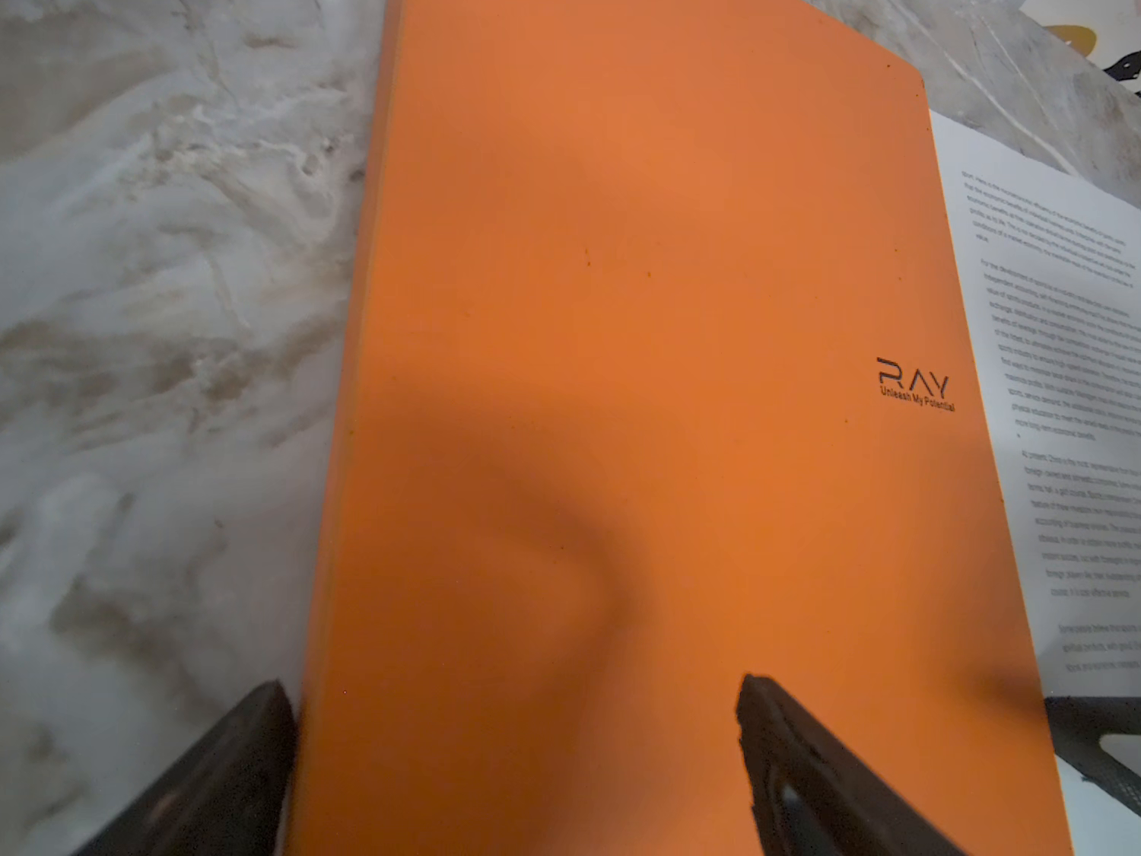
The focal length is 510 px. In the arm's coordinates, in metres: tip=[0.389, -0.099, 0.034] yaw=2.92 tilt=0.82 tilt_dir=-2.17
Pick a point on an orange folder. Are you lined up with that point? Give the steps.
Orange folder: at (589, 299)
Where the gripper would land, going straight down: (498, 707)
Gap right in the image ≈ 0.022 m
Gap up in the image ≈ 0.087 m
Image right, in the arm's axes = (cos(yaw), sin(yaw)) = (cos(2.92), sin(2.92)) = (-0.976, 0.220)
Image up, in the arm's axes = (-sin(yaw), cos(yaw)) = (-0.220, -0.976)
Move = gap right · image right + gap up · image up = 0.022 · (-0.976, 0.220) + 0.087 · (-0.220, -0.976) = (-0.041, -0.080) m
New position = tip + move = (0.389, -0.099) + (-0.041, -0.080) = (0.348, -0.179) m
Length of the move = √((-0.041)² + (-0.080)²) = 0.090 m
Lined up (within 0.02 m)? 0.090 ≥ 0.02, so no
